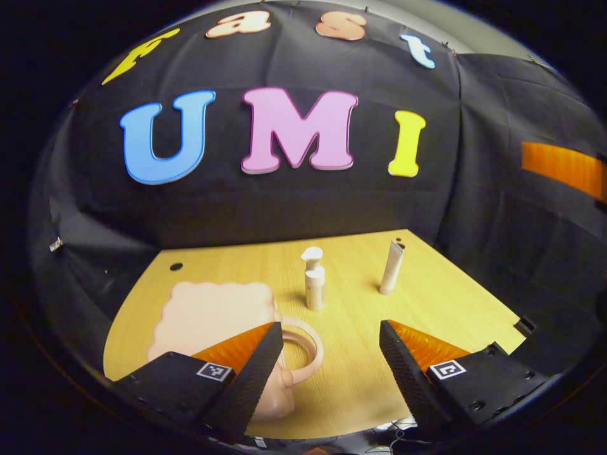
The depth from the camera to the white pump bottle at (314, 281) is 41.2 cm.
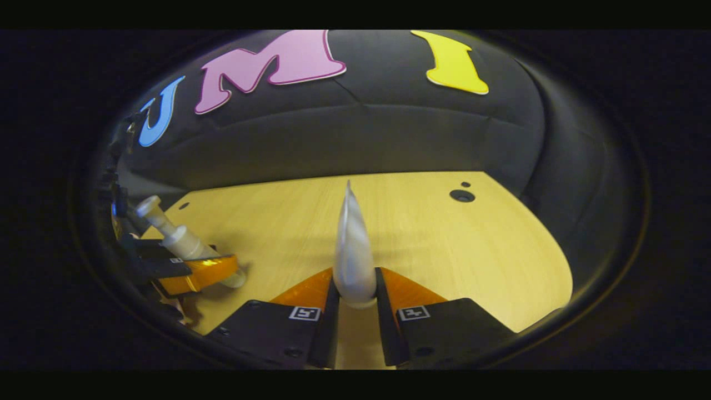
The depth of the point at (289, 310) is 6.9 cm.
